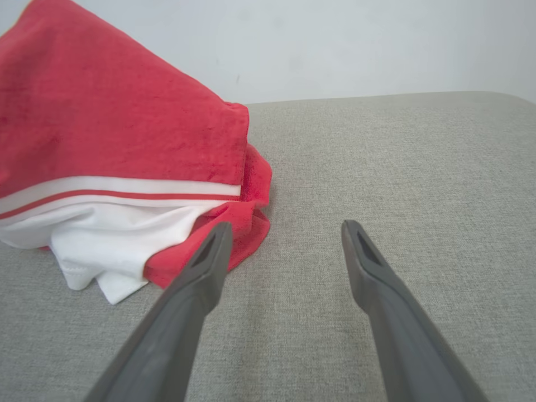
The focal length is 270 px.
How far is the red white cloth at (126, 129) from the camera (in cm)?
16.3
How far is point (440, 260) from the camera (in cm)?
17.0
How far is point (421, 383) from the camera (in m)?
0.056
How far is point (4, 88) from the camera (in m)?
0.124
